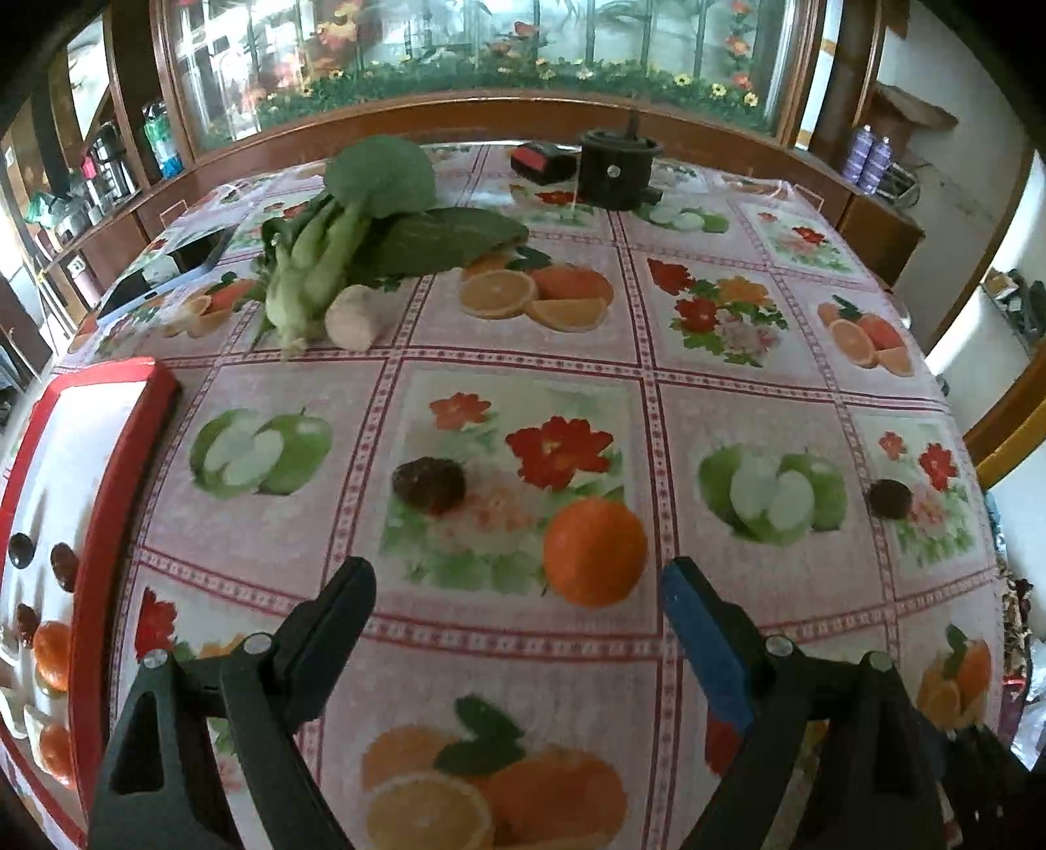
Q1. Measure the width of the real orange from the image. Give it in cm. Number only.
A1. 3.3

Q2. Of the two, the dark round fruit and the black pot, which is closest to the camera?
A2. dark round fruit

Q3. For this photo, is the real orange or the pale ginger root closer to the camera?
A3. real orange

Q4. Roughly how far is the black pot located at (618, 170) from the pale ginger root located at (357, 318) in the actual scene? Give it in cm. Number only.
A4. 22.8

